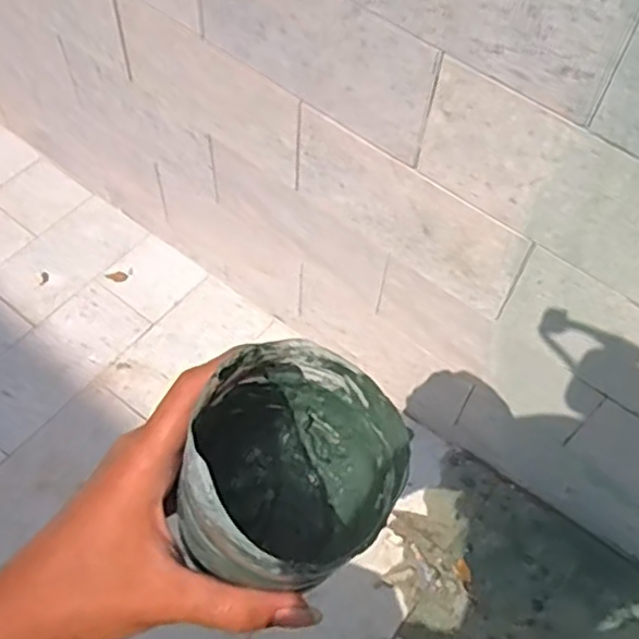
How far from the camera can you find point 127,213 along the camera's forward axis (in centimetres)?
93.1

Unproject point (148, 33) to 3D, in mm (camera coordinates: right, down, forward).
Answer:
(-143, -240, 601)

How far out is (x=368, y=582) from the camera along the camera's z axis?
0.673 m

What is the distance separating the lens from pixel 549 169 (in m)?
0.417

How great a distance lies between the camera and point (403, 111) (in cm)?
46.3

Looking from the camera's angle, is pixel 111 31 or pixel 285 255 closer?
pixel 111 31

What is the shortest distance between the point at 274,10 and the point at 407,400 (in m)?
0.421

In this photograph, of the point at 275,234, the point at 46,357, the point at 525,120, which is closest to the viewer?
the point at 525,120

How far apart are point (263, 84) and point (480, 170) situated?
0.624ft

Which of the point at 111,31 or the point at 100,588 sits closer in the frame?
the point at 100,588

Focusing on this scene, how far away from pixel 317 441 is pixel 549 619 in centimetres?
43.4

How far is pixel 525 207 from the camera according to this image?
45.4 centimetres

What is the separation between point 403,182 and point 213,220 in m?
0.321

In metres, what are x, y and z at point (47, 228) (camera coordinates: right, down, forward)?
(-0.349, -0.118, 0.930)

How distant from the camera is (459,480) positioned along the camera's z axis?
73.0 cm

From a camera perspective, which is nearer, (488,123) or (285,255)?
(488,123)

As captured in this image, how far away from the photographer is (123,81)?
687 mm

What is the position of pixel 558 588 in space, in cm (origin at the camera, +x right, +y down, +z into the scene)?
(22.5, 25.2, 67.3)

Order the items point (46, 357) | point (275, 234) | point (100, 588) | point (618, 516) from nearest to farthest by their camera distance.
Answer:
1. point (100, 588)
2. point (618, 516)
3. point (275, 234)
4. point (46, 357)

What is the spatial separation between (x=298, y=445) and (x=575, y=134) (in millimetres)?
227

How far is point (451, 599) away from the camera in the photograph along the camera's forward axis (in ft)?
2.189

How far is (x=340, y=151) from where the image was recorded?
1.770 feet

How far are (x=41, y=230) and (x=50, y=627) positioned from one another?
0.722m
